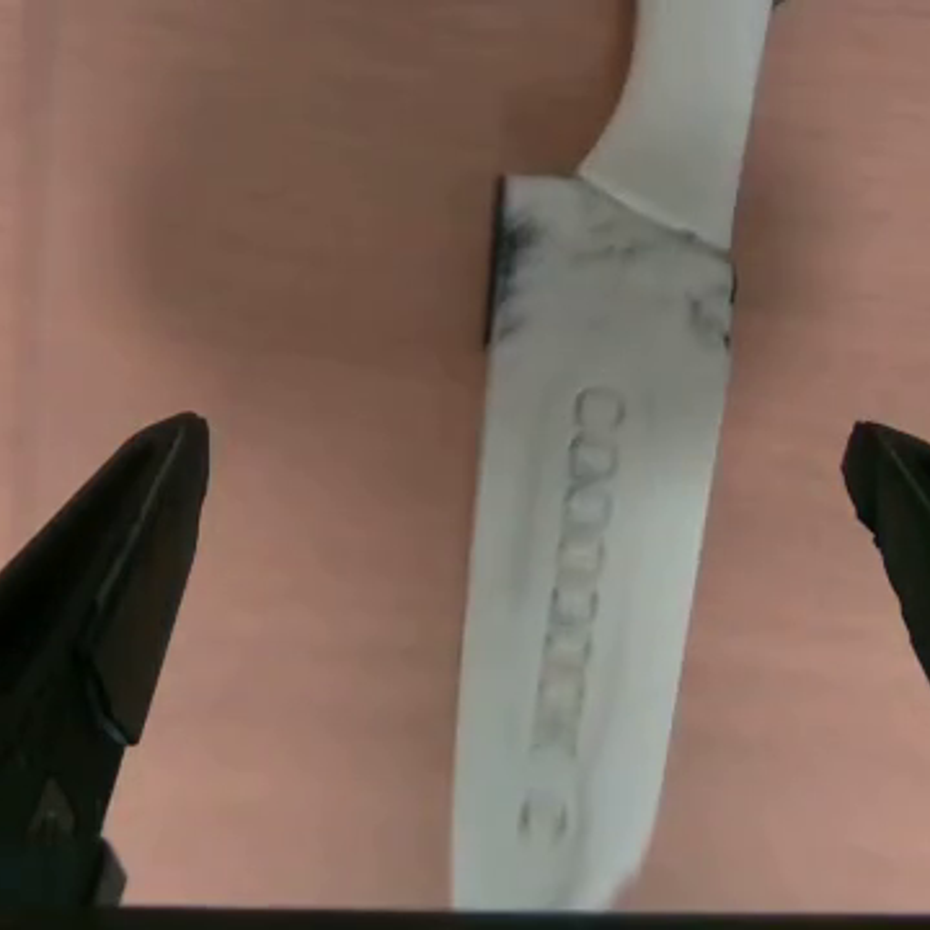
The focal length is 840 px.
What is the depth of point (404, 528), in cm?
19.1
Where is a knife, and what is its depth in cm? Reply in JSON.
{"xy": [610, 308], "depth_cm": 17.4}
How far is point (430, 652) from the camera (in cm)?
19.3
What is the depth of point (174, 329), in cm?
18.6
